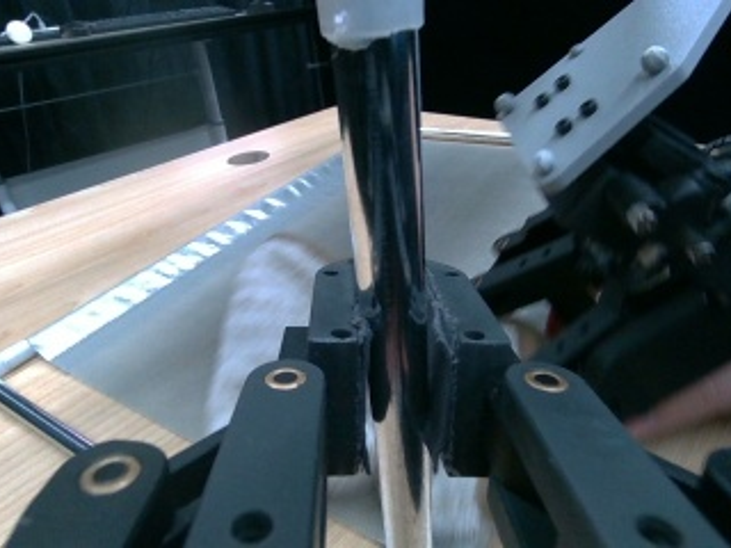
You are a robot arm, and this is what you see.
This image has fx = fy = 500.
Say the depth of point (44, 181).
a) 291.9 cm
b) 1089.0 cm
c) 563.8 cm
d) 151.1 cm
d
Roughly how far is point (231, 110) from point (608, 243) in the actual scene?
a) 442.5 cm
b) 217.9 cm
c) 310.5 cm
b
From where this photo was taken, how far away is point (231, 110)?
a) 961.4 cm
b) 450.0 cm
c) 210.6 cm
c
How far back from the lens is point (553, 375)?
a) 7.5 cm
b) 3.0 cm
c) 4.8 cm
a
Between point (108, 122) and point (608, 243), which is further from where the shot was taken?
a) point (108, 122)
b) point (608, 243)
a
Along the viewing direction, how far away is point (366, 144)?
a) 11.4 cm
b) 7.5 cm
b
